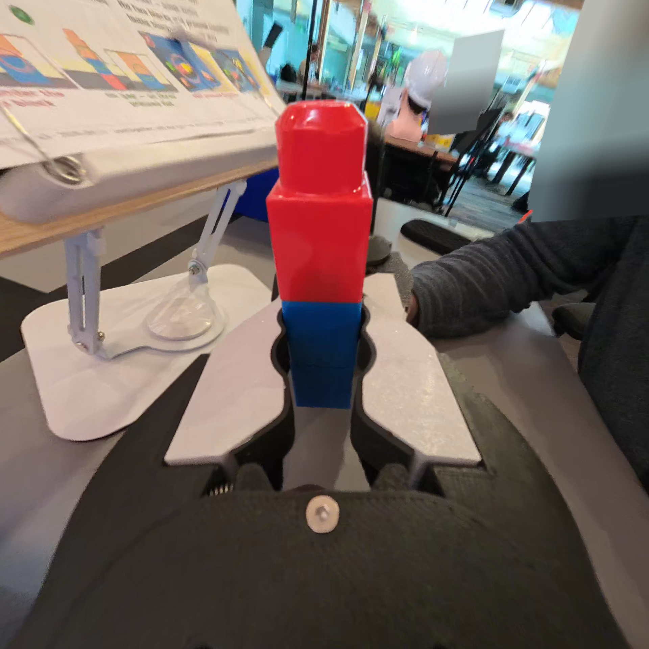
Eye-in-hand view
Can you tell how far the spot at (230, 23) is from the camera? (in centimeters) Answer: ~23.3 cm
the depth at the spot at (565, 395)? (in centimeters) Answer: ~33.3 cm
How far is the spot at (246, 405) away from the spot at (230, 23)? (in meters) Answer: ~0.327 m
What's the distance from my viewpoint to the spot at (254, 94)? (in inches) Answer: ~9.3 in
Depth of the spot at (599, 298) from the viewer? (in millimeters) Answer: ~358 mm
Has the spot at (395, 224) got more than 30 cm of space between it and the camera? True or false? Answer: true
